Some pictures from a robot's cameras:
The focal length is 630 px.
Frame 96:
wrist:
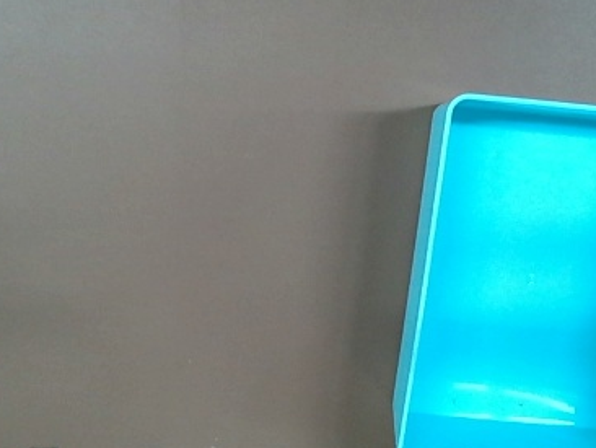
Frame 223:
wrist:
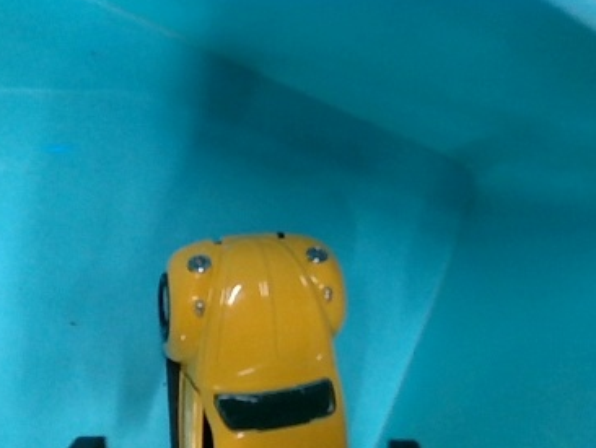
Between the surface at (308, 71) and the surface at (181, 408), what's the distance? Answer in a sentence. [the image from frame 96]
The surface at (181, 408) lies at a distance from the surface at (308, 71) of about 34.7 cm.
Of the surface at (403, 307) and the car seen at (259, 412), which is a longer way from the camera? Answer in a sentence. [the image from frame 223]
Of the surface at (403, 307) and the car seen at (259, 412), the one sitting further away is the surface at (403, 307).
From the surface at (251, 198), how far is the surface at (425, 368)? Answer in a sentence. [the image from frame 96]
As the crow flies, the surface at (251, 198) to the surface at (425, 368) is 23.6 cm.
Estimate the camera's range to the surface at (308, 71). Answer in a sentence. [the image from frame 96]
The surface at (308, 71) lies at roughly 54.8 cm from the camera.
